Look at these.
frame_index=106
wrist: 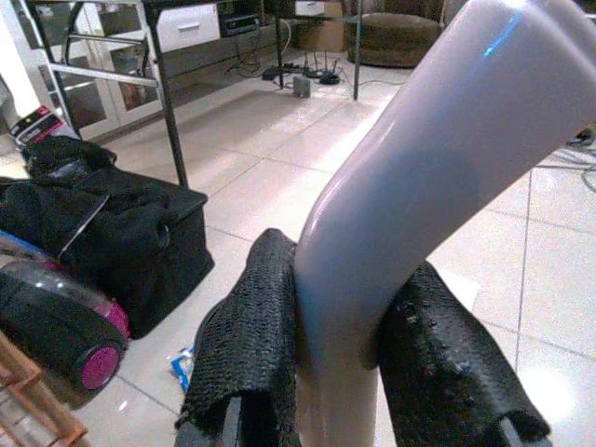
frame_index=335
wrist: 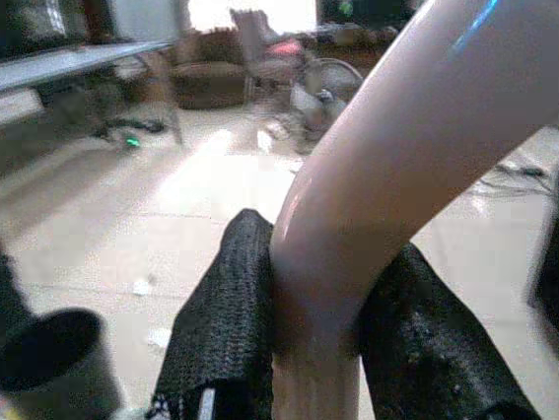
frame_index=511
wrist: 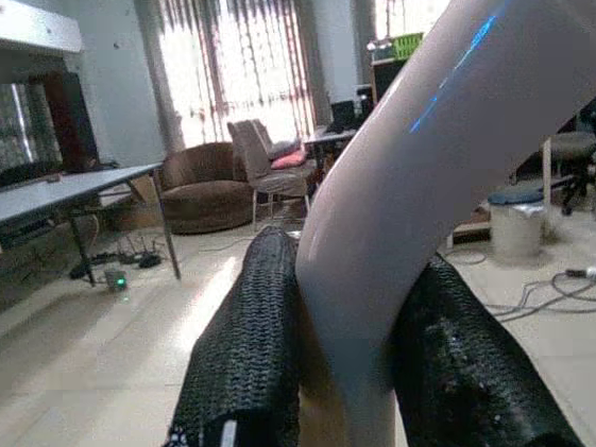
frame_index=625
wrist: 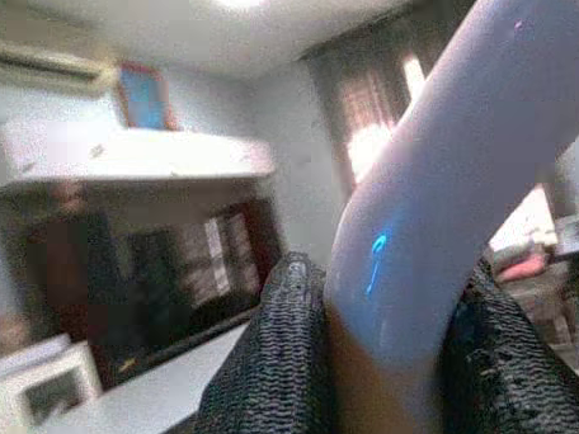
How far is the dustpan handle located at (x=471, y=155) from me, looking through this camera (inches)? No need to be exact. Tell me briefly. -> About 3 inches.
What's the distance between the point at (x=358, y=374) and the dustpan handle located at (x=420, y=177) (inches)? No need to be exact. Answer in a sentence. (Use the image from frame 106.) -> I'd say 2 inches.
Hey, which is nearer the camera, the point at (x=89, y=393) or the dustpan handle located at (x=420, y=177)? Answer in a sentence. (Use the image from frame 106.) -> It's the dustpan handle located at (x=420, y=177).
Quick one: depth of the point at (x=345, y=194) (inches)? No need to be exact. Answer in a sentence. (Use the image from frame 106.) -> That's 3 inches.
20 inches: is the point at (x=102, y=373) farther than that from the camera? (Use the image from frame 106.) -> Yes.
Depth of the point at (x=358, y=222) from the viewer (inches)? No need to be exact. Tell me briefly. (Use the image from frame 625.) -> 3 inches.
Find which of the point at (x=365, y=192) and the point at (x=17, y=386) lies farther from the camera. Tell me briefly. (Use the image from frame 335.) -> The point at (x=17, y=386).
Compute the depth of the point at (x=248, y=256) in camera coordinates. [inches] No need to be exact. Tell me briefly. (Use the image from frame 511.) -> Approximately 4 inches.
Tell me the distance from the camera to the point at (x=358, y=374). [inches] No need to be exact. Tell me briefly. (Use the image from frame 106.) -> Roughly 3 inches from the viewpoint.
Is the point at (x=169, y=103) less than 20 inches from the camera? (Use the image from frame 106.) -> No.
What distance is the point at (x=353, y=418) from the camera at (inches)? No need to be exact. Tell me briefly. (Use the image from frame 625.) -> Close to 3 inches.
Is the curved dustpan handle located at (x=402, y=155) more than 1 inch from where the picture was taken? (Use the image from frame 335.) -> Yes.
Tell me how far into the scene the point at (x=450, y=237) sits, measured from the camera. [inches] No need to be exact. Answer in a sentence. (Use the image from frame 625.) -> The depth is 3 inches.
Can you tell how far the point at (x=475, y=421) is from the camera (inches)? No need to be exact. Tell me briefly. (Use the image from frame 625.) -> Somewhere near 2 inches.
